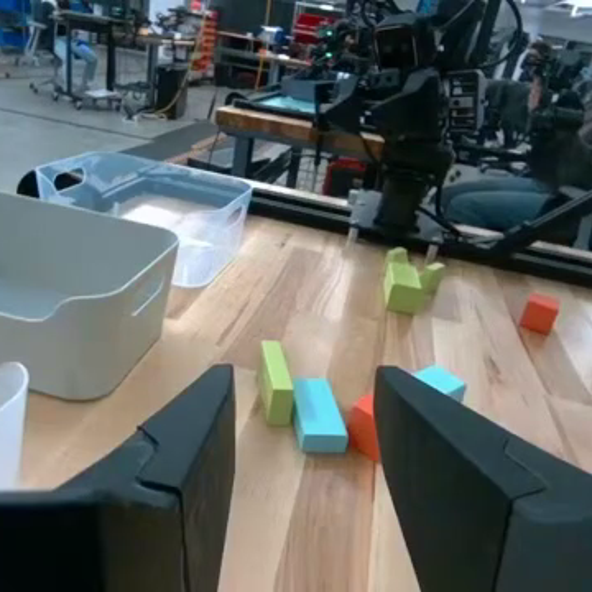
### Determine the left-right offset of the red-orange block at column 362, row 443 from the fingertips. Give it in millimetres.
Right by 49 millimetres

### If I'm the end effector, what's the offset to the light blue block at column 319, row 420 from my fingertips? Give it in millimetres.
Right by 21 millimetres, then down by 134 millimetres, then forward by 201 millimetres

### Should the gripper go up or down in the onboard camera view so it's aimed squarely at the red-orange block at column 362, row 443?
Down

